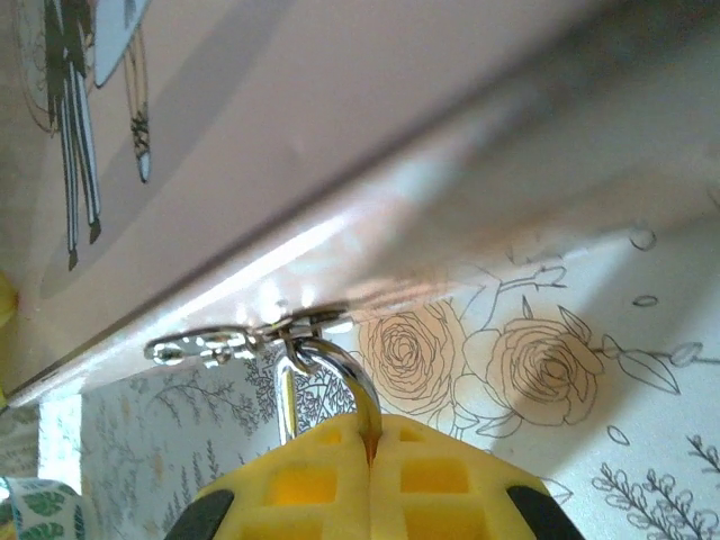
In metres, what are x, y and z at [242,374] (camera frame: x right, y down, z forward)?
(-0.055, 0.047, 0.199)

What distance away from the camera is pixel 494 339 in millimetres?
115

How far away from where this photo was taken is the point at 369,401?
86mm

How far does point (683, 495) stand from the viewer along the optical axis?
0.285 feet

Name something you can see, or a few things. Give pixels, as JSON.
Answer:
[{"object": "padlock", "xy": [284, 394]}]

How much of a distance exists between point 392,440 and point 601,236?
5.9cm

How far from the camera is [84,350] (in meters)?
0.08

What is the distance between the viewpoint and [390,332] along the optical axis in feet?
0.46

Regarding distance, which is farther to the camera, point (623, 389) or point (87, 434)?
point (87, 434)

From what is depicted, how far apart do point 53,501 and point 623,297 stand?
40.2 centimetres

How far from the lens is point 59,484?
1.109ft

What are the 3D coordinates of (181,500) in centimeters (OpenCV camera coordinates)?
(-10.1, 12.9, 24.3)

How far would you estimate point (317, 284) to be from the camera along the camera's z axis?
0.07 metres

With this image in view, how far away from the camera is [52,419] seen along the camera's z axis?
1.484ft

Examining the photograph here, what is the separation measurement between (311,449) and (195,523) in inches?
0.88

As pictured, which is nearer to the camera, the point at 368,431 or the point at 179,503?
the point at 368,431

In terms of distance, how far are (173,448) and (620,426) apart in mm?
236

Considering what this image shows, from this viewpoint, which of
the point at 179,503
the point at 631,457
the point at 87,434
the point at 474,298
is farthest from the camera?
the point at 87,434
